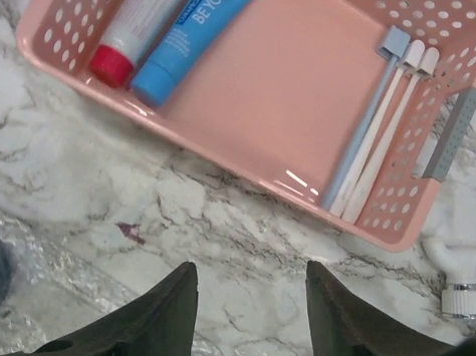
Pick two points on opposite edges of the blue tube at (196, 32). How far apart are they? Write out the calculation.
Physical size ~ 3.1 cm
Endpoints: (178, 17), (209, 44)
Size in the image = sqrt((209 - 178)**2 + (44 - 17)**2) = 41 px
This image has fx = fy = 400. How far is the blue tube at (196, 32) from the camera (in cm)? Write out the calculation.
Depth = focal length * physical size / size in the image = 400 * 3.1 / 41 = 30.2 cm
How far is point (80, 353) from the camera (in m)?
0.068
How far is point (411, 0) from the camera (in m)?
0.325
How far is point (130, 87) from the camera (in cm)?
32.0
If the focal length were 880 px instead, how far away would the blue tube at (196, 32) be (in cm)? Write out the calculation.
Depth = focal length * physical size / size in the image = 880 * 3.1 / 41 = 66.5 cm
